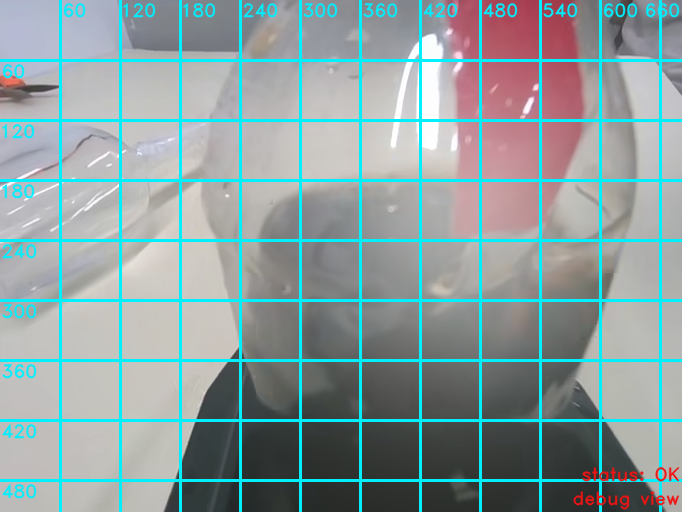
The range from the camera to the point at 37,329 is 198 millimetres.
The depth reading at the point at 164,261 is 238 millimetres.
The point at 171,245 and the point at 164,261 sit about 16 millimetres from each other.
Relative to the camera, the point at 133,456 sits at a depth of 148 millimetres.
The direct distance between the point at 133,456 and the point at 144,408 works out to 19 millimetres.
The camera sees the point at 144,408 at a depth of 163 millimetres.
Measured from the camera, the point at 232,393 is 64 millimetres away.
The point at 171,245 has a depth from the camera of 250 millimetres.
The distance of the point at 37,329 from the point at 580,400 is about 224 millimetres.
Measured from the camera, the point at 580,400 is 89 millimetres away.
